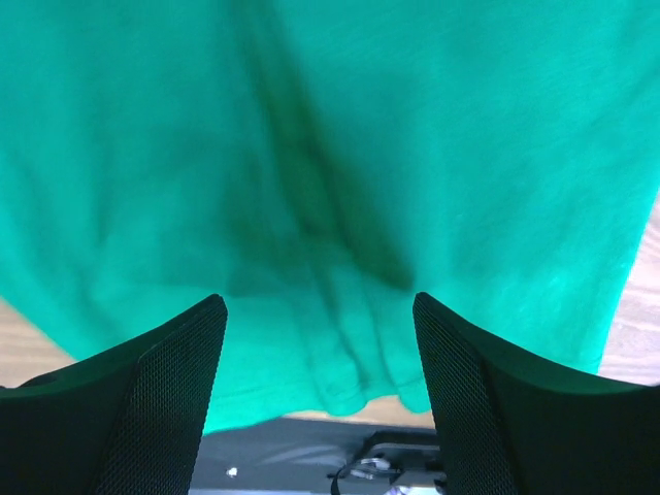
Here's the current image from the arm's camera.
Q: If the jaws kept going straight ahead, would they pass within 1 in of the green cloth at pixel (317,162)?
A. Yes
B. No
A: B
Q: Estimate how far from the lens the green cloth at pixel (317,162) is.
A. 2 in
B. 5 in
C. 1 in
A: B
